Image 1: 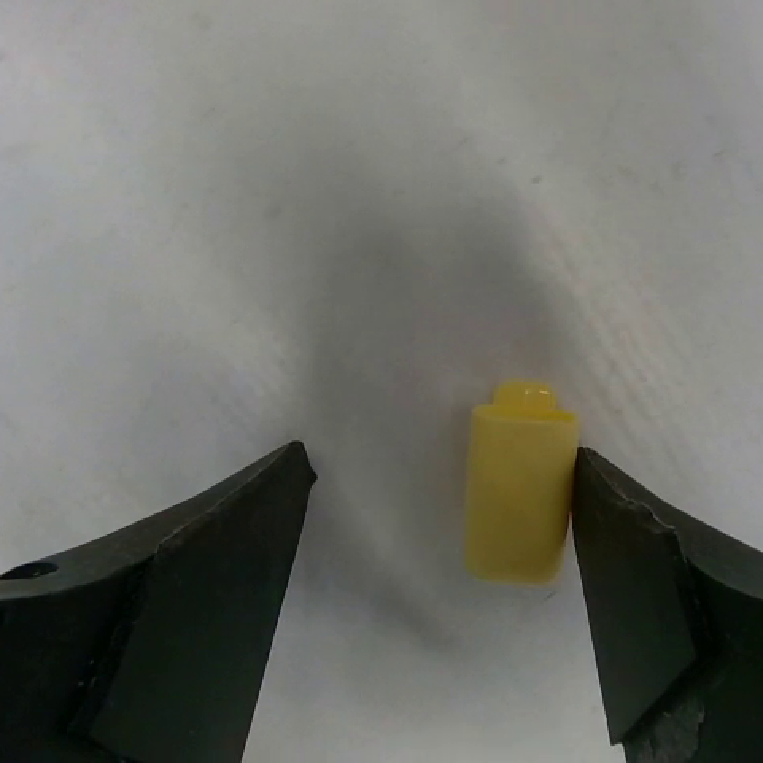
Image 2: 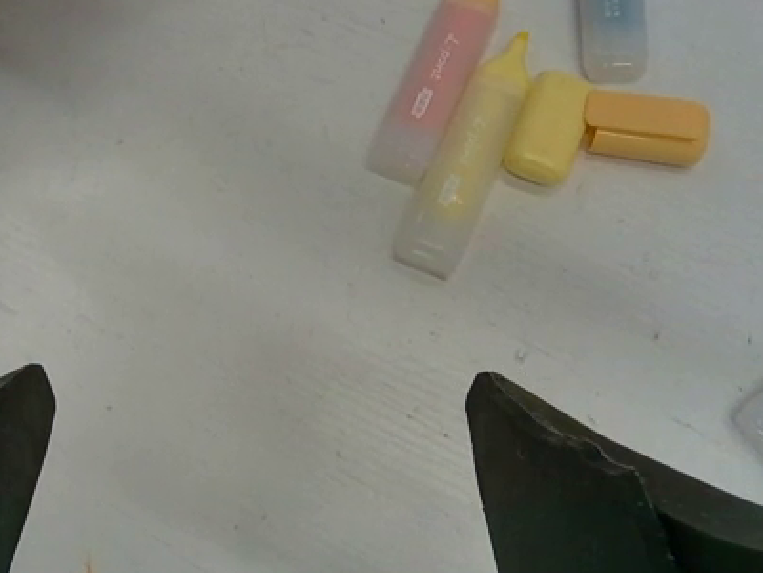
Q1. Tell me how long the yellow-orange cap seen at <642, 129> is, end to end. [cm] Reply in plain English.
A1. Measured along its longest side, the yellow-orange cap seen at <642, 129> is about 4.3 cm.

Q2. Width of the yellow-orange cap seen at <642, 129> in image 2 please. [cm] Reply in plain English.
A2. The width across the yellow-orange cap seen at <642, 129> in image 2 works out to 2.4 cm.

